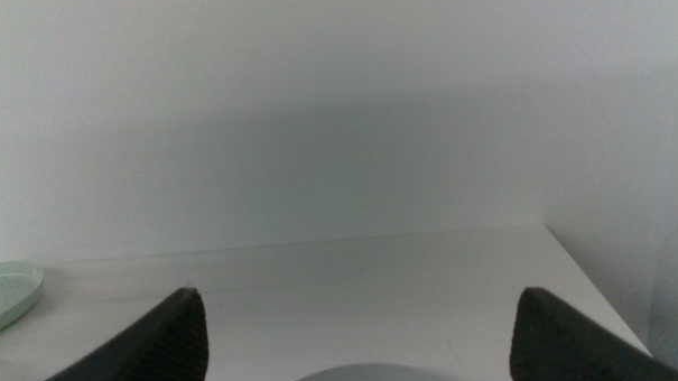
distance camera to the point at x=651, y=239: 25 inches
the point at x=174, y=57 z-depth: 23 inches
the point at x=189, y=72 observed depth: 24 inches
